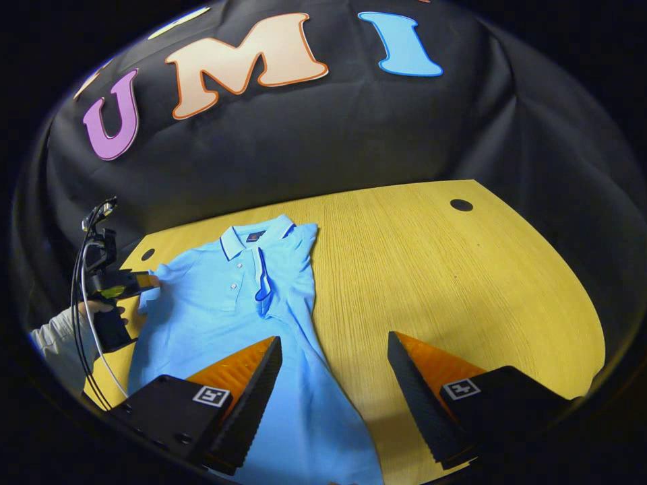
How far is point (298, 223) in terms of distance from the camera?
472 millimetres

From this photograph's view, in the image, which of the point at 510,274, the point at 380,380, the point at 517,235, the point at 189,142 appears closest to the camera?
the point at 380,380

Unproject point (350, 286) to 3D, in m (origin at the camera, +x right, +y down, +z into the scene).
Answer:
(0.039, 0.073, 0.307)

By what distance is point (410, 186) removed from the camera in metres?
0.520

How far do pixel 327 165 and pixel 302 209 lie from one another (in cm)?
13.7

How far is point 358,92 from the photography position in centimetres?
35.8

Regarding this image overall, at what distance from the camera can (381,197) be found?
50.2cm

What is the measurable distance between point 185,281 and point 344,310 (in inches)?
12.84

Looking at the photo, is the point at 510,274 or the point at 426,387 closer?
the point at 426,387

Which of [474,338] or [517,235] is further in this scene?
[517,235]

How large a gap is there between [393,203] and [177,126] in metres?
0.568

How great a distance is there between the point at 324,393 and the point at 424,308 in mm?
177

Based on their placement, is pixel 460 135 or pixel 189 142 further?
pixel 460 135

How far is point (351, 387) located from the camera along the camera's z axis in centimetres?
18.7

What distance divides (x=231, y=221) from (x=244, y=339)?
38.0 centimetres

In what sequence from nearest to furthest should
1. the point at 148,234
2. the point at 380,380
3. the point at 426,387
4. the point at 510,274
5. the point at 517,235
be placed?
the point at 426,387 → the point at 380,380 → the point at 510,274 → the point at 517,235 → the point at 148,234

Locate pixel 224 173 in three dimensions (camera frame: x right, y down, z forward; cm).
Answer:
(-24.9, -19.6, 47.1)

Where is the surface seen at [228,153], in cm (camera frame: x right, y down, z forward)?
(-22.5, -24.0, 43.3)

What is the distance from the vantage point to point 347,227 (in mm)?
424

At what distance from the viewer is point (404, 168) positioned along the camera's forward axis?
0.504 meters

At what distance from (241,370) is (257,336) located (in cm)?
18.6

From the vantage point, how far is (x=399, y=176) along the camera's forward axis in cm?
52.1

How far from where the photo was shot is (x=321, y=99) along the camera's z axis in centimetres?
36.7
